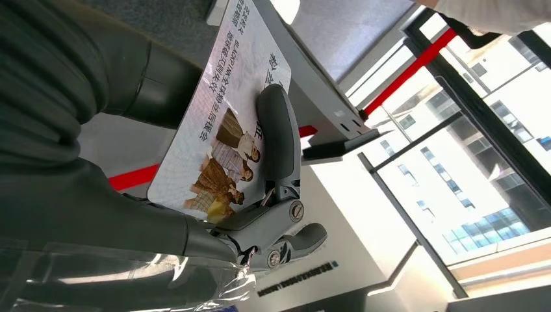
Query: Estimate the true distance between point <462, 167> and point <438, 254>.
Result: 1.18 meters
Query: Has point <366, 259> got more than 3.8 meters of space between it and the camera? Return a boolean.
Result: false
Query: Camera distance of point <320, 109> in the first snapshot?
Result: 1.20 meters
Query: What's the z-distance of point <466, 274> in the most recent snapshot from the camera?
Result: 3.48 meters
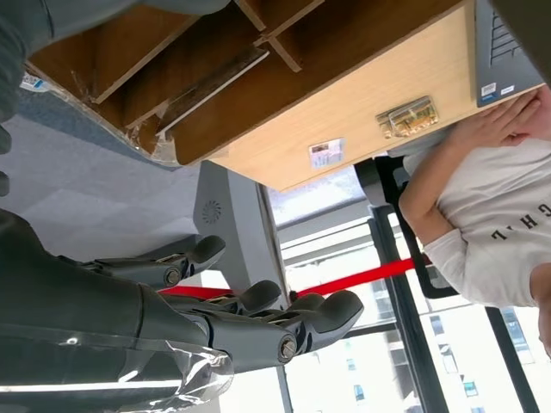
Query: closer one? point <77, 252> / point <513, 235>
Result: point <513, 235>
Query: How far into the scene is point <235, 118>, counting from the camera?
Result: 0.21 meters
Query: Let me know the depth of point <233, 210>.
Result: 1.38 meters
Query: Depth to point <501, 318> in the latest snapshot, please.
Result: 3.18 meters
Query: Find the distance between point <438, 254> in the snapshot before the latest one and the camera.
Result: 3.59 meters
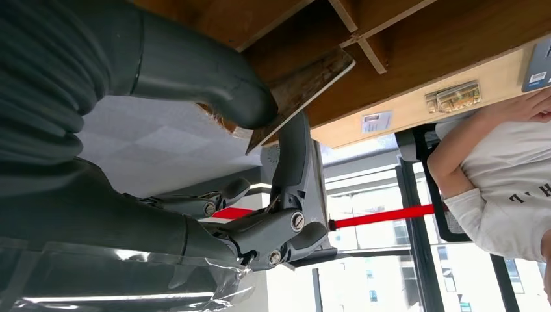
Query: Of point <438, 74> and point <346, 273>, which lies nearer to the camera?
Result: point <438, 74>
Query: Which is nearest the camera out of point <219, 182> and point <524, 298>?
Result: point <524, 298>
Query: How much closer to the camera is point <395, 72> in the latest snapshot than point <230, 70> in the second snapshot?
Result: 0.04 meters
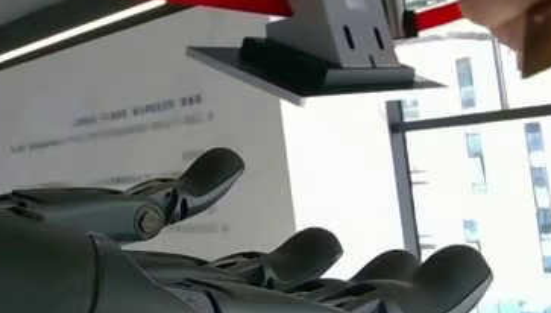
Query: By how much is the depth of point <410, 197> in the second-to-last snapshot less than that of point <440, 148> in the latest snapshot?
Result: 0.70 meters
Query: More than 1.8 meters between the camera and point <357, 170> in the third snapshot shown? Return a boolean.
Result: true
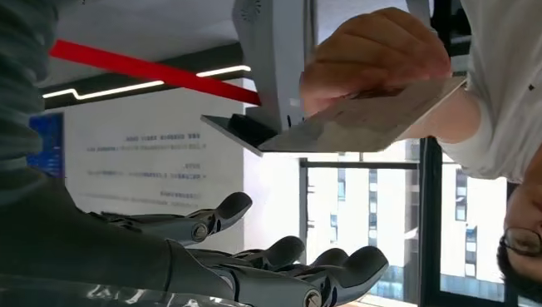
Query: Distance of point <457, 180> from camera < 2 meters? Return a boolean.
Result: false
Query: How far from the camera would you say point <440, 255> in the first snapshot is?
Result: 3.62 meters
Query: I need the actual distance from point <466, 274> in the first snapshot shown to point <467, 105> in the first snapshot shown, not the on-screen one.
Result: 2.12 meters
